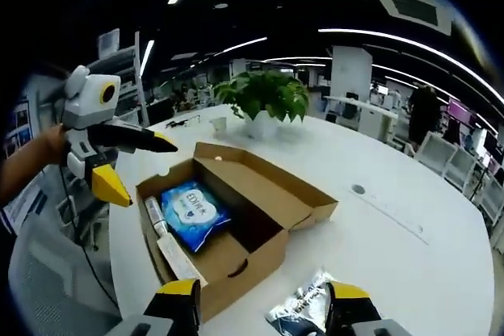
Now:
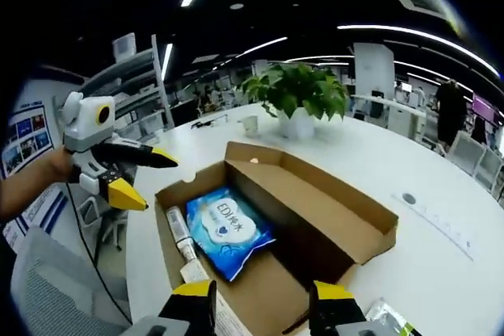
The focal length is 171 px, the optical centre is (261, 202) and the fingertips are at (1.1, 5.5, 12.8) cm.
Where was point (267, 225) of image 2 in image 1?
[225, 209]
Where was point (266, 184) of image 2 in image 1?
[225, 176]
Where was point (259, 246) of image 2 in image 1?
[217, 224]
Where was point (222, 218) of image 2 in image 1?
[190, 205]
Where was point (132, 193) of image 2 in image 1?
[116, 183]
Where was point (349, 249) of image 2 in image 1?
[279, 220]
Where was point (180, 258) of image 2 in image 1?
[156, 235]
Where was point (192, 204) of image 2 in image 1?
[166, 195]
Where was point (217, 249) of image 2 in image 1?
[185, 228]
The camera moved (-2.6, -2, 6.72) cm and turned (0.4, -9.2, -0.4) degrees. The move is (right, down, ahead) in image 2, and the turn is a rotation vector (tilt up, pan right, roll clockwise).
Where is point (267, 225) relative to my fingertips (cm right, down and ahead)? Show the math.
Same point in image 1: (225, 209)
Lens distortion: small
Corrected for the turn = (225, 209) rotated by (-0.4, 9.2, 0.4) degrees = (253, 210)
Parallax in y = 210 - 225 = -15 px
Pixels from centre = 210 - 202 = 8 px
Depth = (focal length * move down - pixels from centre * move ahead) / parallax = (171 * (-2) - 8 * 6.72) / (-15) = (-342 - 53.76) / (-15) = -395.76 / (-15) = 26.4 cm
Right of the camera ~ 1.0 cm
Down from the camera ~ 3.7 cm
Offset = (right, down, depth) - fingertips = (1.0, 3.7, 26.4) - (1.1, 5.5, 12.8) = (-0.1, -1.8, 13.6) cm
Between the fingers? no
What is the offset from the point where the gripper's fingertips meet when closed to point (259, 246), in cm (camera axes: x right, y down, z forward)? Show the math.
Same point in image 1: (217, 224)
Lens distortion: small
Corrected for the turn = (217, 224) rotated by (-0.4, 9.2, 0.4) degrees = (245, 224)
Parallax in y = 224 - 246 = -22 px
Pixels from centre = 224 - 202 = 22 px
Depth = (focal length * move down - pixels from centre * move ahead) / parallax = (171 * (-2) - 22 * 6.72) / (-22) = (-342 - 147.84) / (-22) = -489.84 / (-22) = 22.3 cm
Right of the camera ~ -0.3 cm
Down from the camera ~ 5.9 cm
Offset = (right, down, depth) - fingertips = (-0.3, 5.9, 22.3) - (1.1, 5.5, 12.8) = (-1.4, 0.4, 9.5) cm
Between the fingers? no
